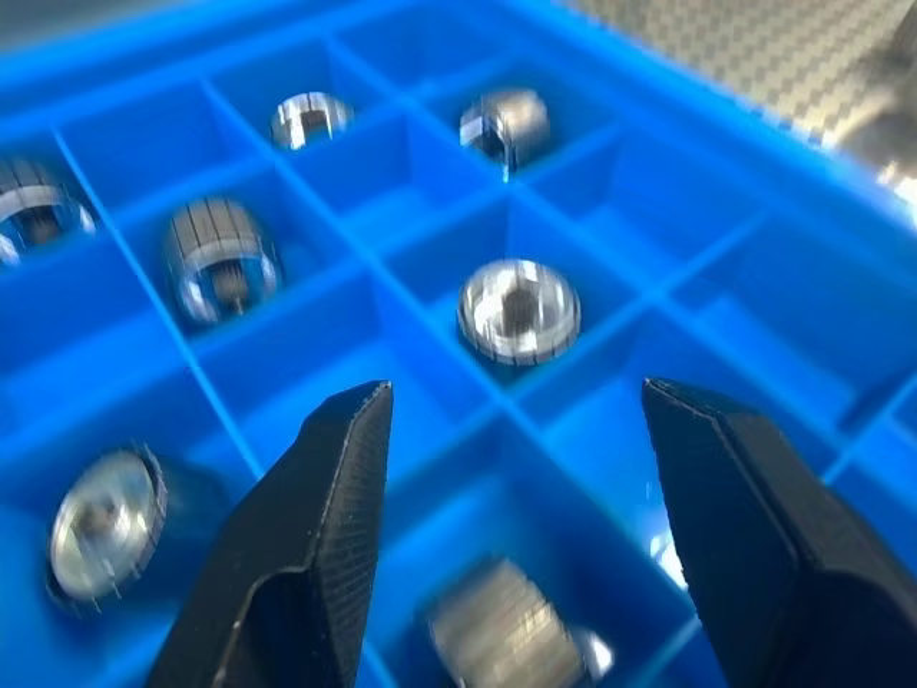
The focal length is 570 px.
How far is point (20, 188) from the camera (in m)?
0.168
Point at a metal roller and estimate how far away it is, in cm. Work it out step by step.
Location: (224, 265)
Edges: (171, 274), (269, 241)
Apparent size = √((269 - 171)² + (274 - 241)²) = 103 px
Real size ≈ 2.9 cm
Distance = focal length × real size / apparent size = 570 × 2.9 / 103 = 16.0 cm
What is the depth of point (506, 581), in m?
0.111
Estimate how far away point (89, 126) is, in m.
0.185
